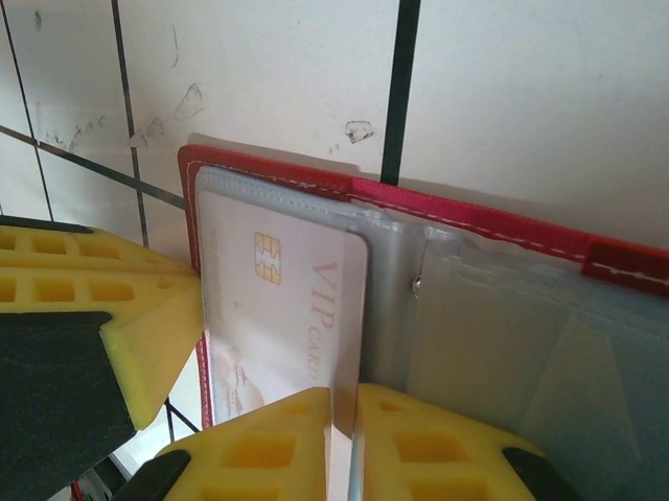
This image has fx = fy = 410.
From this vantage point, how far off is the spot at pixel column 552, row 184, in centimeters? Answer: The spot at pixel column 552, row 184 sits about 6.0cm away.
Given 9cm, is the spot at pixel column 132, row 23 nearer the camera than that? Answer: no
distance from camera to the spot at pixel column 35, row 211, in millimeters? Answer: 230mm or so.
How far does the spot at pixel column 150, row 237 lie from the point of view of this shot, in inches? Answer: The camera is 5.8in from the spot at pixel column 150, row 237.
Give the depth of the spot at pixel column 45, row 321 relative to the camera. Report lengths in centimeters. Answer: That's 8.3cm.
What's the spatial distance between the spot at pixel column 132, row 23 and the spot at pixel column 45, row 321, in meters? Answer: 0.088m
